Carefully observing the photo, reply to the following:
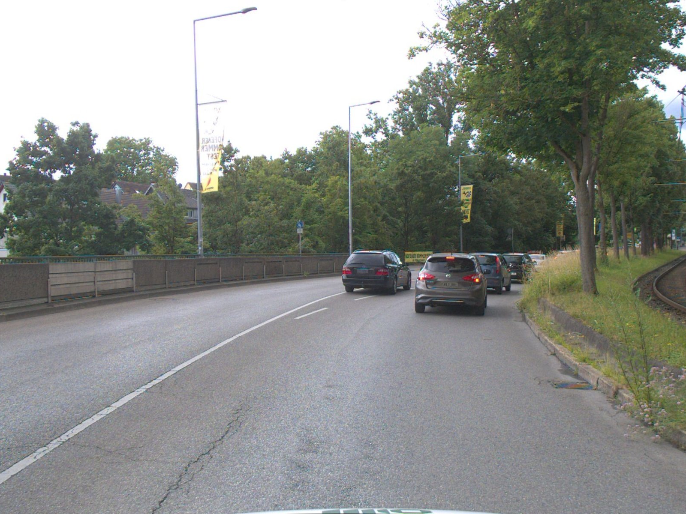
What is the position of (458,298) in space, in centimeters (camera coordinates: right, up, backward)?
(285, -97, -1710)

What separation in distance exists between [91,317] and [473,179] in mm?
62872

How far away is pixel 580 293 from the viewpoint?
1829cm

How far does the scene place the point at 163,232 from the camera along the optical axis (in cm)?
3889

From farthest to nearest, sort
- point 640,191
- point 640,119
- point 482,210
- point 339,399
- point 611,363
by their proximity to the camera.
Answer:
point 482,210 > point 640,191 > point 640,119 > point 611,363 > point 339,399

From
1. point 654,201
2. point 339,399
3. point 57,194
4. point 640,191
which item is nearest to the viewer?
point 339,399

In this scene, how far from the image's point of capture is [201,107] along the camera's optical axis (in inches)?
1109

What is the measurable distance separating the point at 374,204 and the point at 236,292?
3586 cm

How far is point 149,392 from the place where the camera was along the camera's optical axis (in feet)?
24.2

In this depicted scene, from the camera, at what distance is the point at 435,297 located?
17.4m

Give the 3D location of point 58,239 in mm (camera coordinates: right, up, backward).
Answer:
(-12777, 762, -31066)

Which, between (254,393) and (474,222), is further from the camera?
(474,222)

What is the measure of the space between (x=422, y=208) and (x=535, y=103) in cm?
5161

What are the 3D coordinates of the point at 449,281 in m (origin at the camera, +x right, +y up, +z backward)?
(2.63, -0.58, -17.20)

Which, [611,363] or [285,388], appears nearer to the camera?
[285,388]

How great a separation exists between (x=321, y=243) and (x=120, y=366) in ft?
141

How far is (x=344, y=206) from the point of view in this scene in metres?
55.3

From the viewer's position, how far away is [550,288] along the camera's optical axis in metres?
18.9

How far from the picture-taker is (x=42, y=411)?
21.1ft

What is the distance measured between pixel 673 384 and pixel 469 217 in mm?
64063

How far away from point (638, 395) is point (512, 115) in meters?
12.8

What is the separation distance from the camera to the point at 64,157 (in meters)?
30.5
